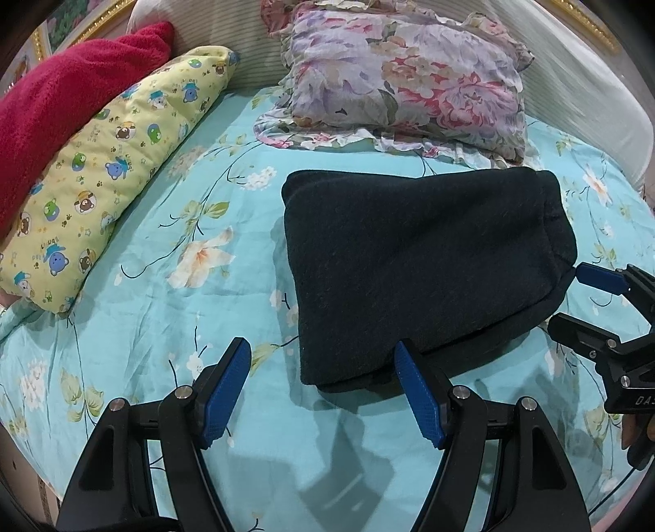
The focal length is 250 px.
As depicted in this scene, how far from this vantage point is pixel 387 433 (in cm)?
14.9

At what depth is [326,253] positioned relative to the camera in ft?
0.54

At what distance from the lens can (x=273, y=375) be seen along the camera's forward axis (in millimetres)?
177

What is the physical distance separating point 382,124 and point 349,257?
259 millimetres

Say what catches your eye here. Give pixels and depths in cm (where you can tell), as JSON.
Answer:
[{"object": "yellow cartoon-bear cushion", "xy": [114, 163]}, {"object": "red fleece blanket", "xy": [69, 94]}, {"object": "dark knitted pants", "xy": [421, 269], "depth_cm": 14.7}, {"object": "flowered ruffled pillow", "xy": [409, 77], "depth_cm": 24.8}, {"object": "turquoise floral bedsheet", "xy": [143, 310], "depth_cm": 20.0}]

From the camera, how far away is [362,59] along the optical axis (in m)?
0.25

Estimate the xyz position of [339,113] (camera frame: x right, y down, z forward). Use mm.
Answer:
(23, -223, 300)

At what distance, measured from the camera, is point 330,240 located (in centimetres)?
16.5

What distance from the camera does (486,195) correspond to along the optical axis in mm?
148

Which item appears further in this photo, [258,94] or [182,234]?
[258,94]

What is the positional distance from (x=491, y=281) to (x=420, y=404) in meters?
0.10

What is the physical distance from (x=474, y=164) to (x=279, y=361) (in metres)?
0.35

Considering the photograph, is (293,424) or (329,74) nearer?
(293,424)

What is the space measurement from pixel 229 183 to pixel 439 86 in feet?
1.03

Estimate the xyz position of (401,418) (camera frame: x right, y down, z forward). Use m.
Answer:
(0.056, 0.104, 0.154)

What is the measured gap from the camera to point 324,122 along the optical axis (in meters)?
0.32

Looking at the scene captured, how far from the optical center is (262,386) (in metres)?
0.17

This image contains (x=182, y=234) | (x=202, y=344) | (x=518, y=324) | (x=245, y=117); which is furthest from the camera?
(x=245, y=117)
